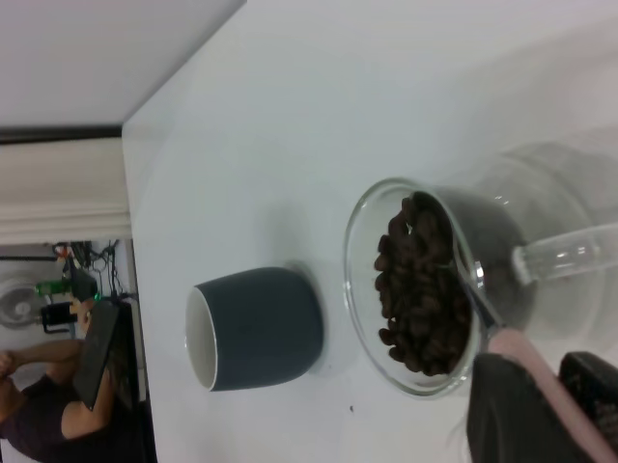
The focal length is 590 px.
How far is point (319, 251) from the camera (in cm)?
44.9
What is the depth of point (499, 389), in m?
0.107
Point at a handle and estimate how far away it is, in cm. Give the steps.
Location: (586, 250)
Edge pixels: (563, 235), (571, 275)
Apparent size = sqrt((571 - 563)**2 + (275 - 235)**2) = 41 px
Actual size ~ 1.7 cm
Depth = focal length * actual size / apparent size = 590 * 1.7 / 41 = 24.5 cm
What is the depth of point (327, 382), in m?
0.458
